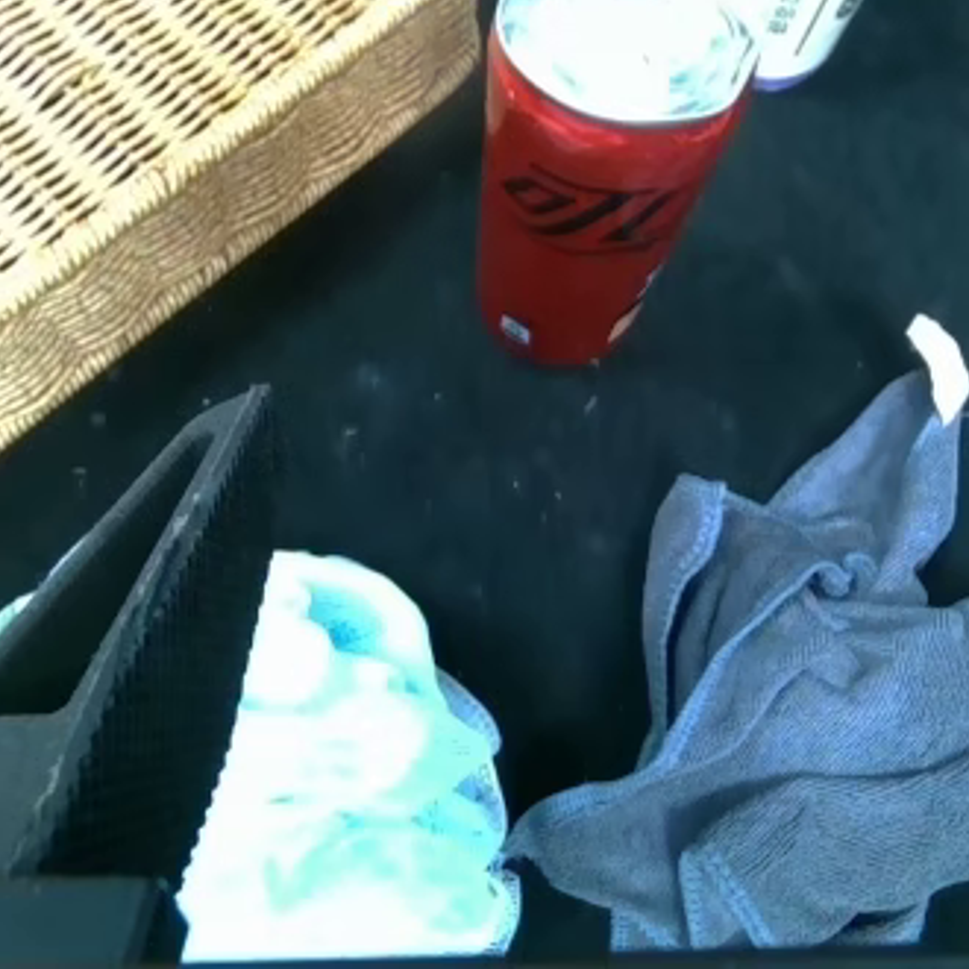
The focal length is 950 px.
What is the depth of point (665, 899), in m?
0.27
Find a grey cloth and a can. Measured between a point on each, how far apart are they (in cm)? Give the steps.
Grey cloth: pixel (858, 706), depth ~ 25.9 cm
Can: pixel (623, 45), depth ~ 18.9 cm
Gap in the image plane ~ 16.7 cm
Depth gap = 25.9 - 18.9 = 7.0 cm
Distance = sqrt(gap in the image plane**2 + depth gap**2) = sqrt(16.7**2 + 7.0**2) = 18.1 cm
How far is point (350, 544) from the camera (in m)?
0.30
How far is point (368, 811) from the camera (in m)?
0.20
